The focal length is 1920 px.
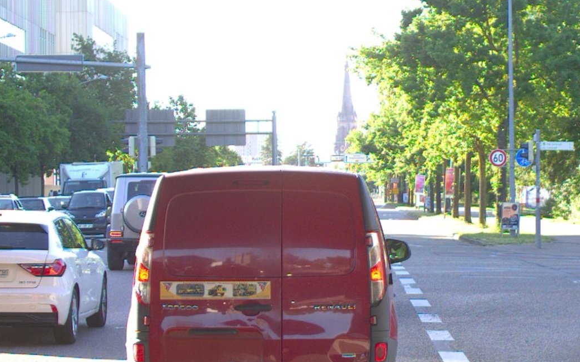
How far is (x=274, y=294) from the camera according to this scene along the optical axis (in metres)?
11.9

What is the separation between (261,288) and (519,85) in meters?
56.6

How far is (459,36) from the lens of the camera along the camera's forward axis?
67.1m

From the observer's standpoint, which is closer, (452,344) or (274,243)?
(274,243)

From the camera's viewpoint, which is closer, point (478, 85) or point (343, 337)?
point (343, 337)

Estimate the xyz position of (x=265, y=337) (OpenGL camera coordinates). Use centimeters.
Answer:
(-16, -96, -1184)

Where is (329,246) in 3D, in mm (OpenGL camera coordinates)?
(246, -402, -11881)

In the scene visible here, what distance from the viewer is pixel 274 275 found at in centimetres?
1184

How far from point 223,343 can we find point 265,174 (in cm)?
108

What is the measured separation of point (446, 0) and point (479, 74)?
12.7ft

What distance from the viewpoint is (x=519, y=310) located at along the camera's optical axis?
26.0 metres

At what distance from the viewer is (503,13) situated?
219 ft

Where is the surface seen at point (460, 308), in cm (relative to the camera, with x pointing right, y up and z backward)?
(235, -174, -2633)

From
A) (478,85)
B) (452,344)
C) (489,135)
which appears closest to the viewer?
(452,344)

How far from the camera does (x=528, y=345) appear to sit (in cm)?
2047

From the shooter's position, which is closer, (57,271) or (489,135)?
(57,271)

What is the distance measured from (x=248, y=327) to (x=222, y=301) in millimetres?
231

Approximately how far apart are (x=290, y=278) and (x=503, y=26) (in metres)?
58.1

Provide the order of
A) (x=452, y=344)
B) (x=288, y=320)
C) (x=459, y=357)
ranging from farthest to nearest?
(x=452, y=344), (x=459, y=357), (x=288, y=320)

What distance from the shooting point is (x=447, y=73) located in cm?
7150

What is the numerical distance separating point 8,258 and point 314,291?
27.5ft

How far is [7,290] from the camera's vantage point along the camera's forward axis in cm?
1959

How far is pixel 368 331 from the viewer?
1185 centimetres
